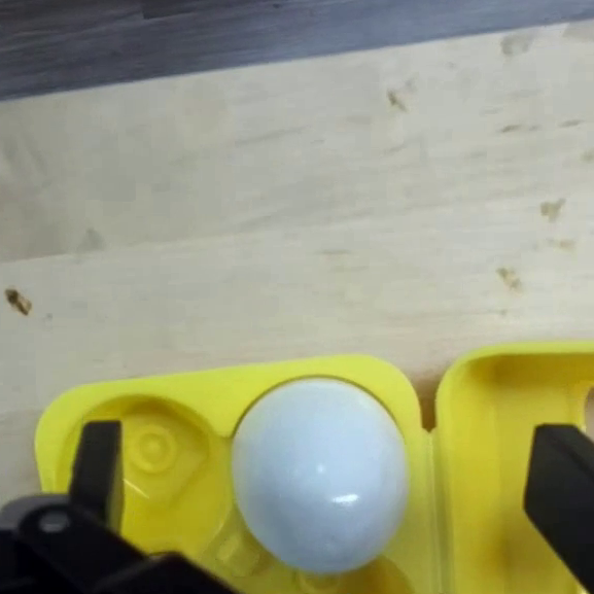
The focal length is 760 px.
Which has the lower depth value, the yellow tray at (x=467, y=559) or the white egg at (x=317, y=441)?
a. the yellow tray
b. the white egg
b
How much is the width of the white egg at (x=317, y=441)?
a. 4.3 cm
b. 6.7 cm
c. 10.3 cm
a
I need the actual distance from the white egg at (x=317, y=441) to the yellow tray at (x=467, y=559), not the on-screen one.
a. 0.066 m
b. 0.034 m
a
